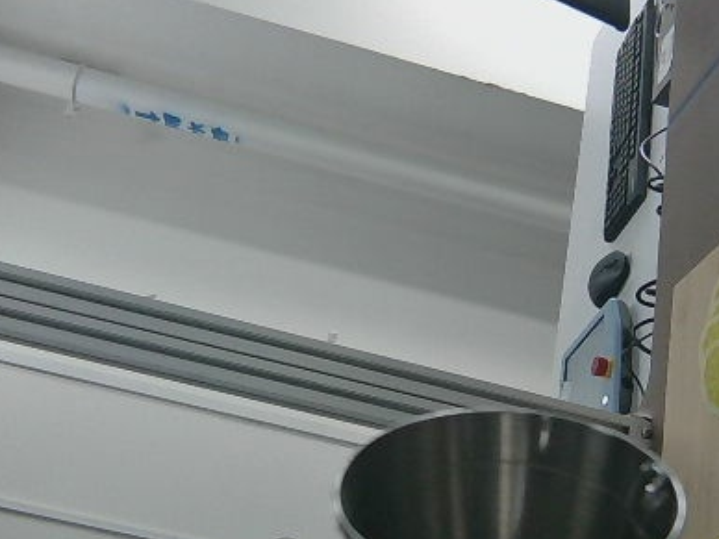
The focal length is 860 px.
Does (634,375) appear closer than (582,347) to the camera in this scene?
Yes

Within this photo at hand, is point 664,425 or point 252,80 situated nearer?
point 664,425

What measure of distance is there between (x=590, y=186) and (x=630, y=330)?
532mm

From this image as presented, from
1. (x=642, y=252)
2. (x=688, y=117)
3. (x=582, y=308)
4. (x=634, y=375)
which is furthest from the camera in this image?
(x=582, y=308)

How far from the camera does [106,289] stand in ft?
2.542

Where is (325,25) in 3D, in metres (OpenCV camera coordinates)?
(-0.097, -0.714, 2.589)

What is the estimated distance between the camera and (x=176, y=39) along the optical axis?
106.66 inches

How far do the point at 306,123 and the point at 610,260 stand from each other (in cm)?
169.9

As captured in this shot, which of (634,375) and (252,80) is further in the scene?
(252,80)

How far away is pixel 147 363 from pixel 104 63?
7.544 ft

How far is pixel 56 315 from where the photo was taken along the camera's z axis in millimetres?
761

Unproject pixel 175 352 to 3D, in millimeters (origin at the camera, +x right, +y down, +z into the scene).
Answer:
(-159, 73, 760)

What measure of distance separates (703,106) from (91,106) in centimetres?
228.5

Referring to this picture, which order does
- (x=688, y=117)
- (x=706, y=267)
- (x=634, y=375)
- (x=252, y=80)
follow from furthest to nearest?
(x=252, y=80), (x=634, y=375), (x=688, y=117), (x=706, y=267)

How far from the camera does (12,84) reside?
2.834m

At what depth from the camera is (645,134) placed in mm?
1354

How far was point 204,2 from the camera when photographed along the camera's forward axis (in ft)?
8.444

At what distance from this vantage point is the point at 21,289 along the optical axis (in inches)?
30.24

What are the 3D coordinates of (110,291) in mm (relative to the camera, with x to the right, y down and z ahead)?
(-217, 20, 775)

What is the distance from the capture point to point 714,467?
2.002 ft

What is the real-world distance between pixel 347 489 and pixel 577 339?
4.037 feet

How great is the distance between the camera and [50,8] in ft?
8.911

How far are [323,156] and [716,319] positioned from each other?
2.221 m
